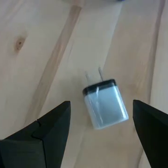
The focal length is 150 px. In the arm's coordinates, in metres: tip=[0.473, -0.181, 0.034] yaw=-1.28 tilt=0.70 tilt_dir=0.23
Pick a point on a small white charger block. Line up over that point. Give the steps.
Small white charger block: at (104, 108)
Where the gripper would land: (103, 111)
Offset right in the image ≈ 0.002 m
Offset up in the image ≈ 0.002 m
Image right, in the arm's axes = (cos(yaw), sin(yaw)) = (cos(-1.28), sin(-1.28)) = (0.287, -0.958)
Image up, in the arm's axes = (-sin(yaw), cos(yaw)) = (0.958, 0.287)
Move = offset right × image right + offset up × image up = 0.002 × (0.287, -0.958) + 0.002 × (0.958, 0.287) = (0.002, -0.001) m
New position = tip + move = (0.473, -0.181) + (0.002, -0.001) = (0.475, -0.182) m
Distance to move = √(0.002² + (-0.001)²) = 0.002 m
Lined up already (within 0.02 m)? 0.002 < 0.02, so yes
